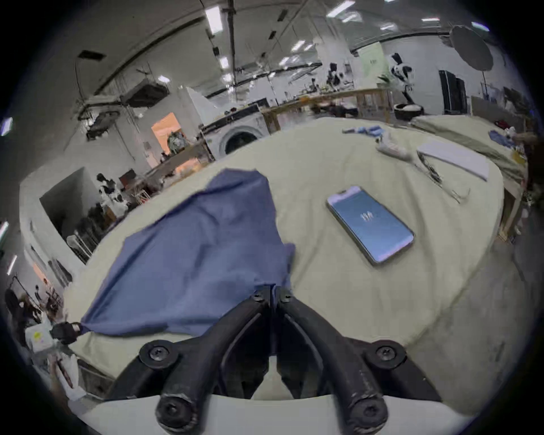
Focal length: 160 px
Query: From the camera, how far is the spot at pixel [319, 126]? (in meters)
Result: 0.771 m
Query: I'm trying to figure out if the spot at pixel [172, 108] or the spot at pixel [372, 183] is closer to the camera. Which?
Result: the spot at pixel [372, 183]
Query: Depth reading at the spot at pixel [182, 333]? (in meters)
Result: 0.167 m
Query: The spot at pixel [208, 322] closer than 0.08 m to the lens? (Y/N)
Result: N
Query: Compared with the spot at pixel [401, 195], is the spot at pixel [361, 315] closer to the camera? (Y/N)
Result: Y
Query: How far is the spot at pixel [172, 108] located from the spot at pixel [208, 322]? (in meters)
Result: 6.947 m
Query: What is the Euclidean distance between the spot at pixel [319, 126] and the spot at pixel [372, 183]? (in meters)
Result: 0.674 m
